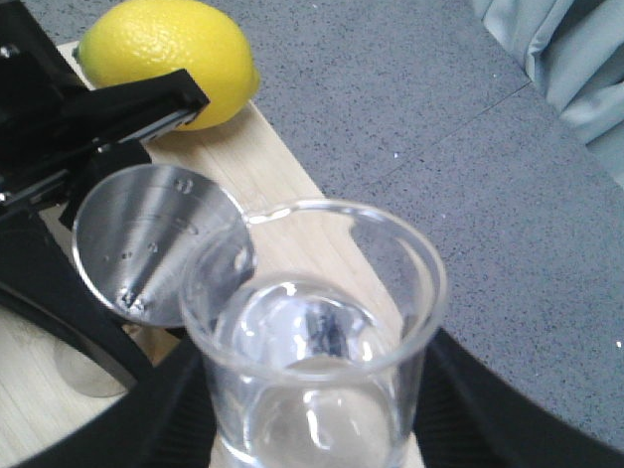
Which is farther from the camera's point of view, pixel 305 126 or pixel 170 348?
pixel 305 126

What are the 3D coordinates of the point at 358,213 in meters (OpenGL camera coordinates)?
(0.019, 0.008, -0.195)

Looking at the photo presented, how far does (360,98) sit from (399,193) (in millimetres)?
85

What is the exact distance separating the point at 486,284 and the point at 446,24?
274 mm

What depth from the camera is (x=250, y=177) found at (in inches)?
11.32

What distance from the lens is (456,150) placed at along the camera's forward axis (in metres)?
0.41

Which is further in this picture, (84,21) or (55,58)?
(84,21)

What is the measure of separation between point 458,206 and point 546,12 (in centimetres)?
22.6

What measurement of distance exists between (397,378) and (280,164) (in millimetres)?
203

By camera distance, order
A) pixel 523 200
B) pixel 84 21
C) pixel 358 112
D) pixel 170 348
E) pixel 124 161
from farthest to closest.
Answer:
pixel 523 200, pixel 358 112, pixel 84 21, pixel 170 348, pixel 124 161

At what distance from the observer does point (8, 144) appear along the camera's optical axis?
142mm

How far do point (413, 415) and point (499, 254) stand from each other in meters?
0.29

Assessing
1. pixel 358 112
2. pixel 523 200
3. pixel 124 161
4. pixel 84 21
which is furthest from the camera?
pixel 523 200

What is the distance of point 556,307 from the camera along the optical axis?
378mm

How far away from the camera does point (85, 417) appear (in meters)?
0.21

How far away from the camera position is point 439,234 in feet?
1.17

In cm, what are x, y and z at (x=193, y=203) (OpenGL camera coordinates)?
(-3.6, 0.9, -14.6)

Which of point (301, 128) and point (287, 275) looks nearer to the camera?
point (287, 275)

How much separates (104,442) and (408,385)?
0.07m

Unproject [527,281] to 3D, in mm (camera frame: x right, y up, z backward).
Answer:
(165, -37, -375)

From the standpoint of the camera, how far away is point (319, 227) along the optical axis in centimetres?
18.8

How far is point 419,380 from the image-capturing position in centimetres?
10.4

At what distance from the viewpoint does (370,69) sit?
40.1 centimetres
